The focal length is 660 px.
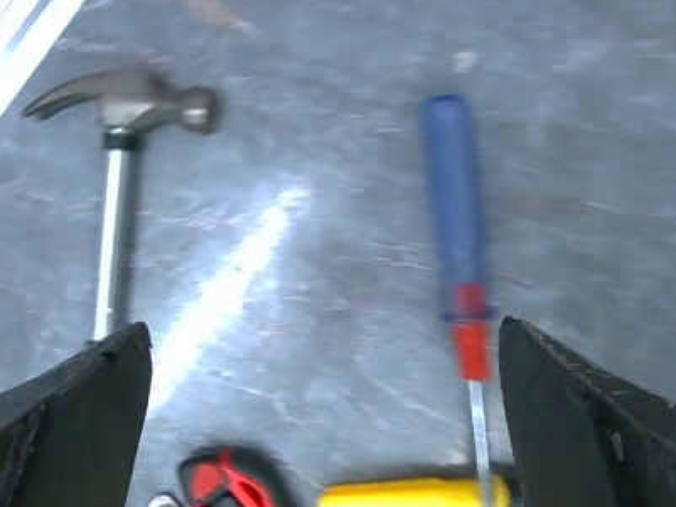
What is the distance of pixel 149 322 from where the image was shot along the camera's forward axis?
30.2 centimetres

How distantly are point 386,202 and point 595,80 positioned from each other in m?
0.104

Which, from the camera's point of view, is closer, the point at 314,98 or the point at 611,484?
the point at 611,484

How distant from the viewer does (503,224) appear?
0.291 meters

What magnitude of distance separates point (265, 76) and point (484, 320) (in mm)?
142

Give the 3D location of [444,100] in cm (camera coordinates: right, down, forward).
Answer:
(4.4, -6.3, 27.4)

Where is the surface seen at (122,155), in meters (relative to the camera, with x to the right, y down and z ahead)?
(-0.093, -0.042, 0.285)

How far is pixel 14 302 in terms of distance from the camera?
0.305m

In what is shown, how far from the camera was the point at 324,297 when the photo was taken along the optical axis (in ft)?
0.976

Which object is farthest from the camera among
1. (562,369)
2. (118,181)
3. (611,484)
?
(118,181)

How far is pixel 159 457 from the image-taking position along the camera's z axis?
30.6 centimetres

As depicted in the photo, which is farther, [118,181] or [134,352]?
[118,181]

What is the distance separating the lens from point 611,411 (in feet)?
0.308

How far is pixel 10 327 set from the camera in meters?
0.305

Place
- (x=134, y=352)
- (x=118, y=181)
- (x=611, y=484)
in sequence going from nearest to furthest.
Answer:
(x=611, y=484) → (x=134, y=352) → (x=118, y=181)

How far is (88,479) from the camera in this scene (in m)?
0.109

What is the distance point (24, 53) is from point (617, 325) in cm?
29.4

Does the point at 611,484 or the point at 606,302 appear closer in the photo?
the point at 611,484

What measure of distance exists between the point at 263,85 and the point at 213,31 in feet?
0.108

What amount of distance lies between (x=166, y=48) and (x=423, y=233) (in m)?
0.141

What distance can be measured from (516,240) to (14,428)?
0.787ft

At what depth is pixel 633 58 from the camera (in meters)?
0.284

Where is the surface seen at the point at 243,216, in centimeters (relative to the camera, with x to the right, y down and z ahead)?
(-4.2, -1.7, 29.6)
